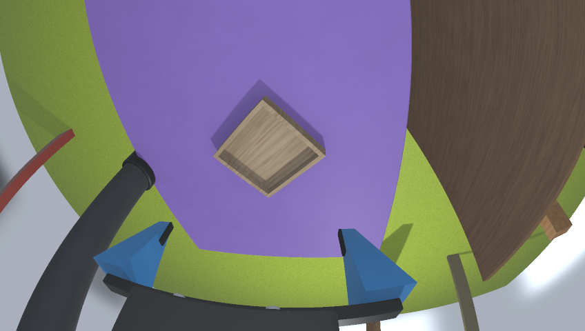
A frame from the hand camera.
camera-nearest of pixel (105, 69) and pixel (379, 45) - pixel (379, 45)
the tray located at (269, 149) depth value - 0.339 m
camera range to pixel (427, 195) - 1.377 m
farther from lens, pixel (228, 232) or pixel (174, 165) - pixel (228, 232)
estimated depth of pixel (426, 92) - 0.720 m
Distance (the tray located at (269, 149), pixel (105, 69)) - 0.354 m
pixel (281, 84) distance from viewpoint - 0.277 m
